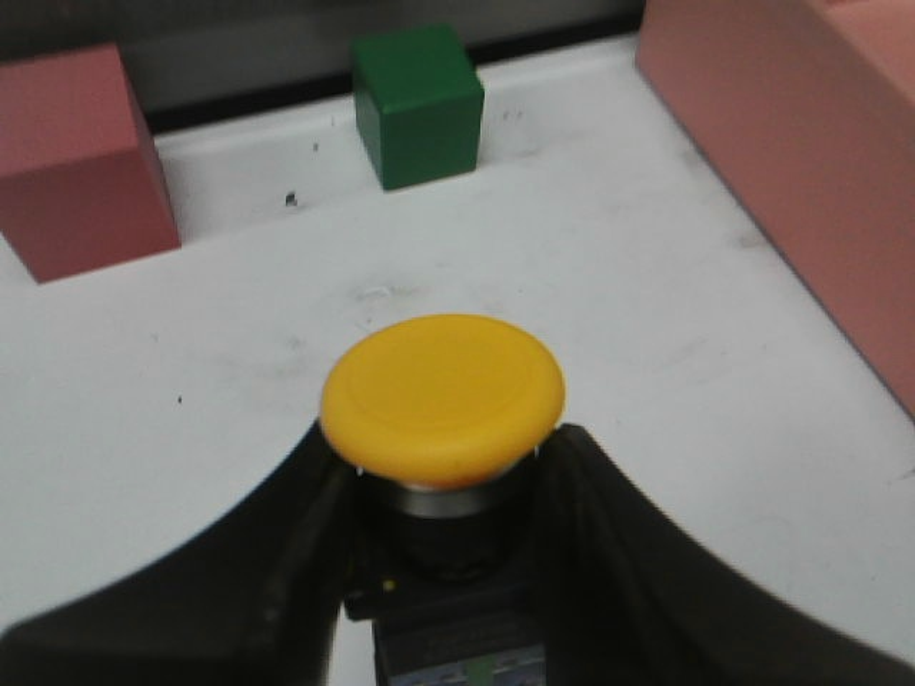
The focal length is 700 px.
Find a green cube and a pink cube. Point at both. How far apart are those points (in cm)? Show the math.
Green cube: at (418, 89), depth ~ 30.8 cm
Pink cube: at (83, 196), depth ~ 27.3 cm
Difference across the image ~ 13.8 cm
Depth difference = 30.8 - 27.3 = 3.5 cm
Distance = sqrt(difference across the image**2 + depth difference**2) = sqrt(13.8**2 + 3.5**2) = 14.2 cm
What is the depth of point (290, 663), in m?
0.073
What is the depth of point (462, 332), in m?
0.118
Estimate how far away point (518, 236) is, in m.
0.332
